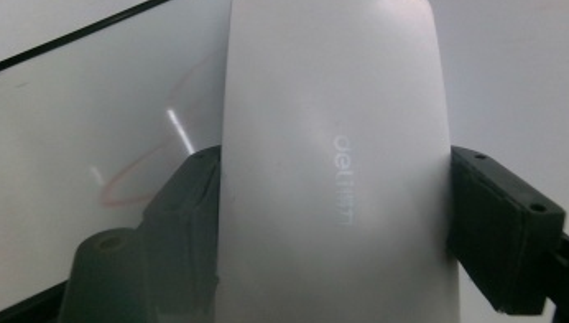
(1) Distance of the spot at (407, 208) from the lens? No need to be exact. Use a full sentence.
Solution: In camera coordinates, the spot at (407, 208) has a depth of 9 centimetres.
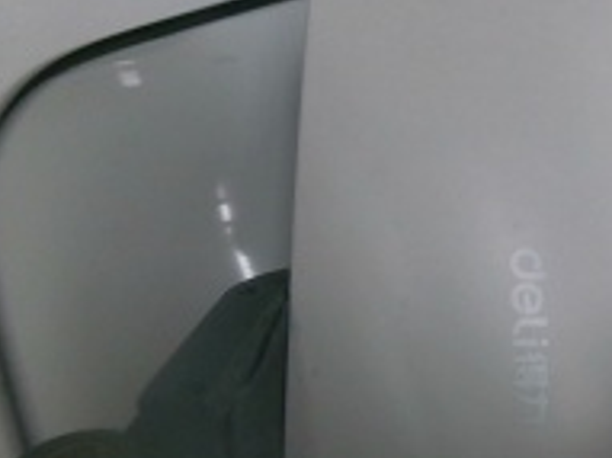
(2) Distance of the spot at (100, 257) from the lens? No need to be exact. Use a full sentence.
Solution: In camera coordinates, the spot at (100, 257) has a depth of 12 centimetres.
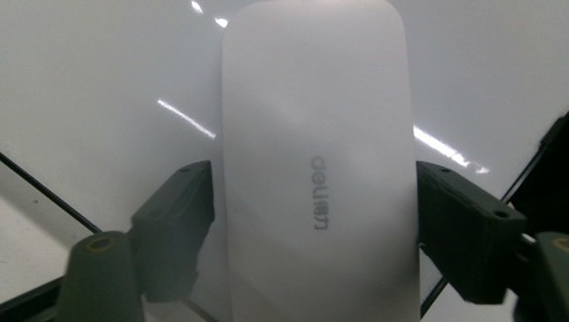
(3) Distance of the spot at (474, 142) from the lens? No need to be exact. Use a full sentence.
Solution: In camera coordinates, the spot at (474, 142) has a depth of 13 centimetres.
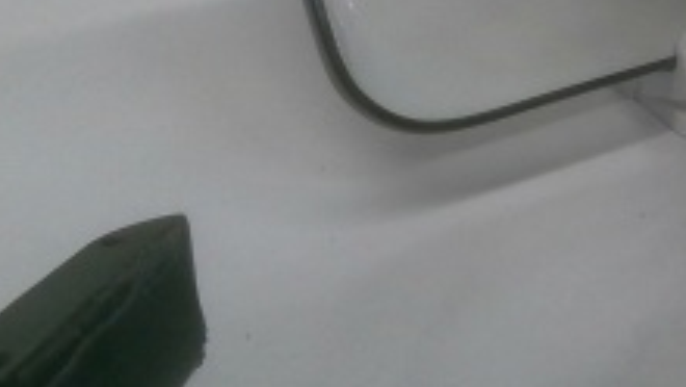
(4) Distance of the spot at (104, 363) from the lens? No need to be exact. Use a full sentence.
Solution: In camera coordinates, the spot at (104, 363) has a depth of 7 centimetres.
